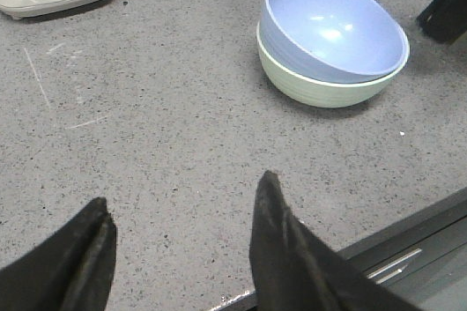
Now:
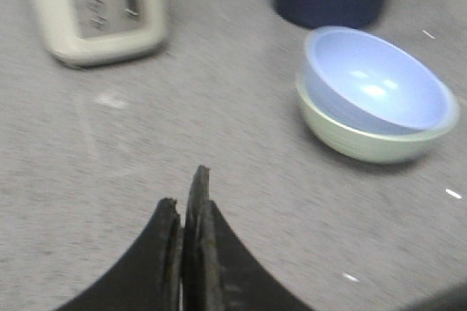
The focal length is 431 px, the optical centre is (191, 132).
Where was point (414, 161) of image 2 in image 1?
[367, 103]
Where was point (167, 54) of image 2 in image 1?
[121, 0]
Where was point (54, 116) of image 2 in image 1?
[1, 76]
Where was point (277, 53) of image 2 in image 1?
out of view
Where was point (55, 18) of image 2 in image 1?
out of view
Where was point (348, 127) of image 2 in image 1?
[301, 75]
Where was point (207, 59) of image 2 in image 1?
[163, 5]
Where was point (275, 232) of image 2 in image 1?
[230, 184]
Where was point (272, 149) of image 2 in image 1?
[229, 99]
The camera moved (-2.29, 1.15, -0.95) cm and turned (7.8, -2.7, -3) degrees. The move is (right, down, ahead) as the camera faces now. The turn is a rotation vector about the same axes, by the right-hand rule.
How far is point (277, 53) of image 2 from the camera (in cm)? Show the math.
In image 1: out of view, so can't triangulate
Depth by eye ≈ 55.6 cm
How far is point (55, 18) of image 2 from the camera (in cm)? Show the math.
In image 1: out of view, so can't triangulate
Depth by eye ≈ 47.9 cm
